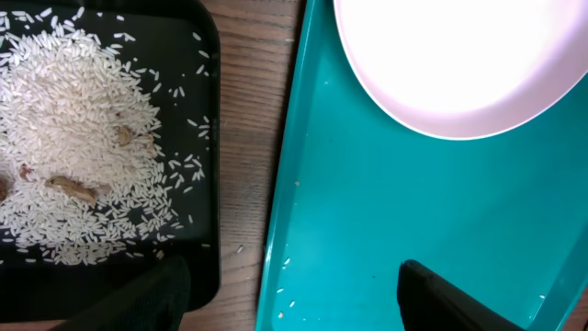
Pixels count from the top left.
* **fingertip-to-black tray at pixel [50, 291] displacement:** left: 0.162m / down: 0.088m / forward: 0.068m
* **tool tip to the teal tray at pixel [392, 196] along axis:** 0.125m
* **viewer distance to the brown food scrap at pixel [58, 182]:** 0.185m
* **lateral correction for the brown food scrap at pixel [58, 182]:** left: 0.147m
* **left/right shift for the teal tray at pixel [392, 196]:** right: 0.076m
